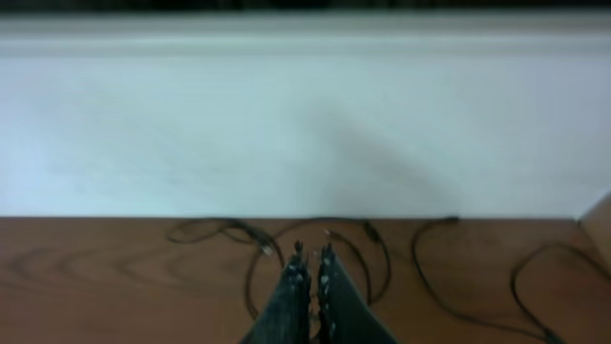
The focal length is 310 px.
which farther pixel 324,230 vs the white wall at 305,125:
pixel 324,230
